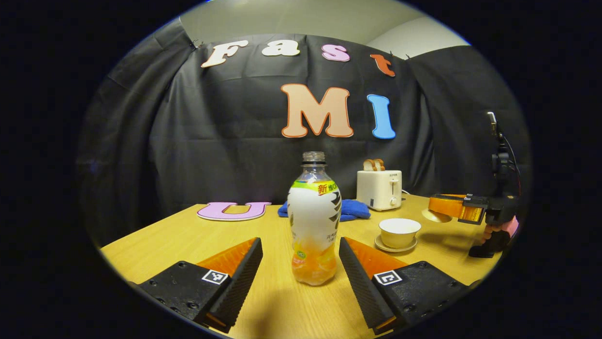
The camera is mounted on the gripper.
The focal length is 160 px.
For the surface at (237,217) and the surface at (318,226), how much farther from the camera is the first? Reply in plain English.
My estimate is 32.8 cm.
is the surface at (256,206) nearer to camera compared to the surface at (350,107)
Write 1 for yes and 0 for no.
1
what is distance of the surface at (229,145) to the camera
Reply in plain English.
Roughly 68.8 cm.
